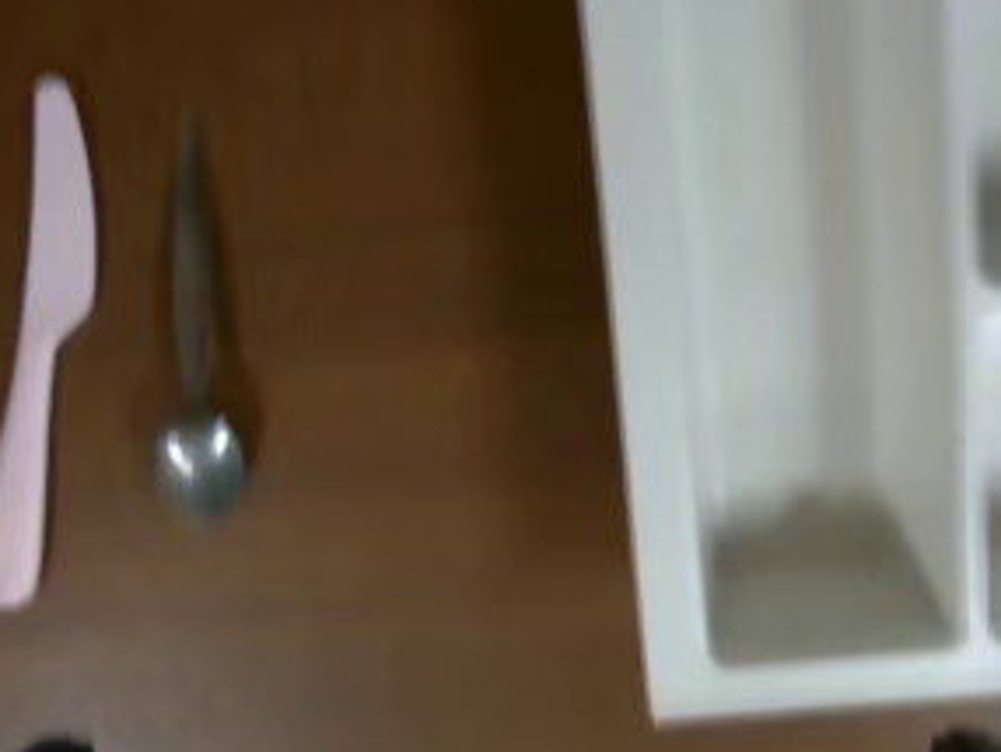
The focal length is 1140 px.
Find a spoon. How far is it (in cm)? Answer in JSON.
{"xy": [194, 445], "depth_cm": 37.7}
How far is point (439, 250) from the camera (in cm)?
36.1
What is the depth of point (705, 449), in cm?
36.6
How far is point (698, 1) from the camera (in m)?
0.34
